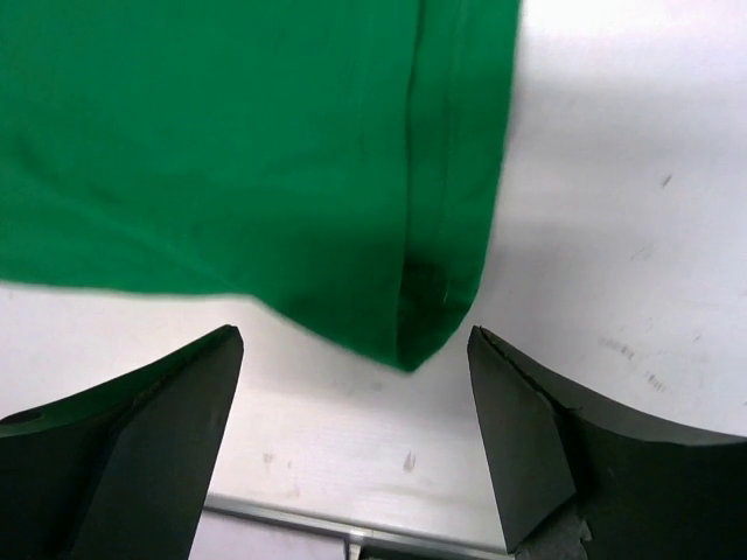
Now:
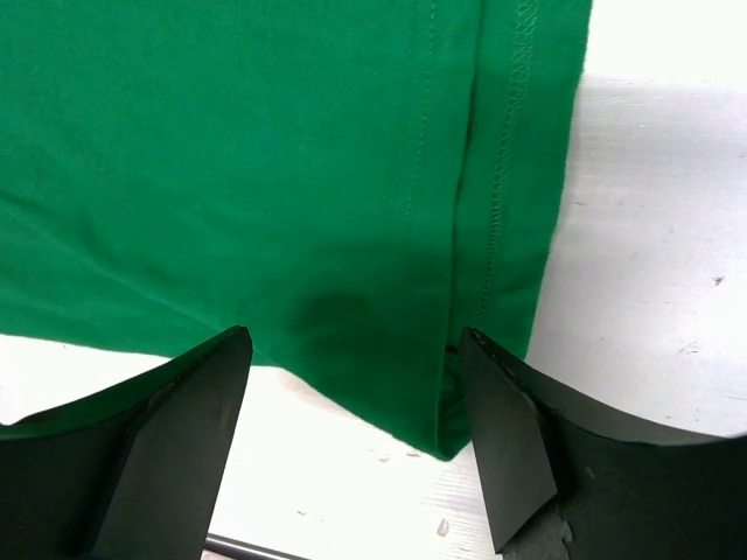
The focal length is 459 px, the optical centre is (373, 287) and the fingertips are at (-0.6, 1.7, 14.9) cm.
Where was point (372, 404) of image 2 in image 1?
[332, 322]
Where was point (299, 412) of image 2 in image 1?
[265, 339]
